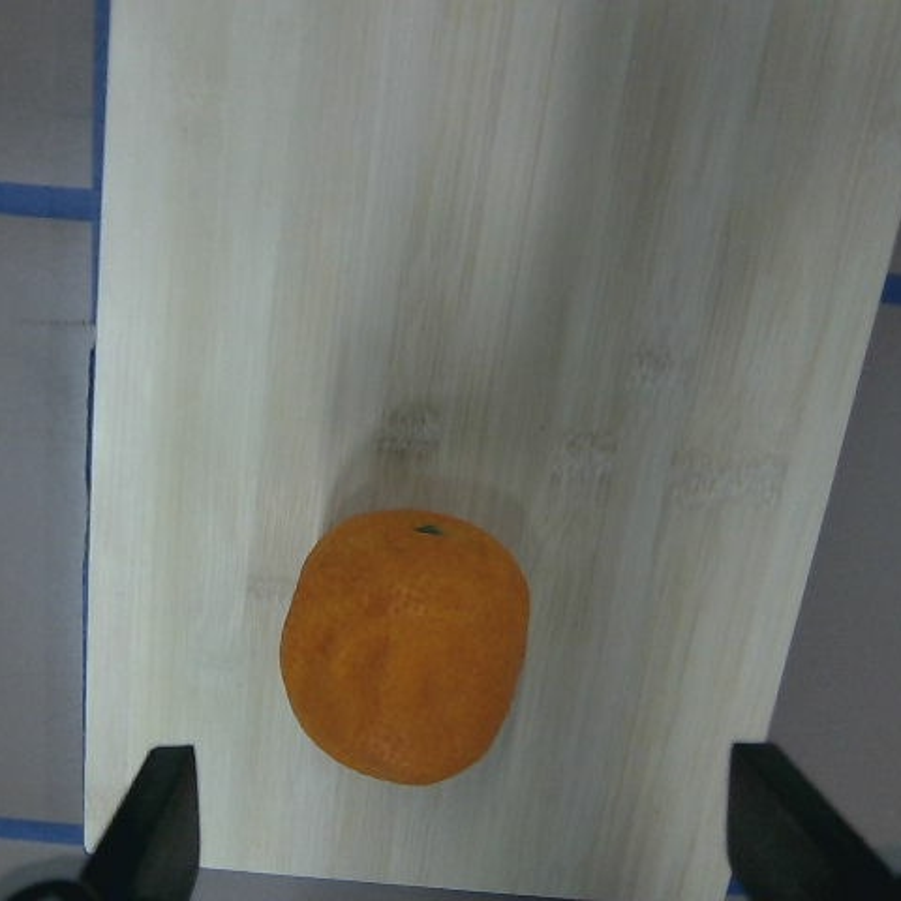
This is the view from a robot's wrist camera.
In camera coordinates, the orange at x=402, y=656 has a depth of 229 mm.
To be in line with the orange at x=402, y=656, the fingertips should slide 9 mm to the left.
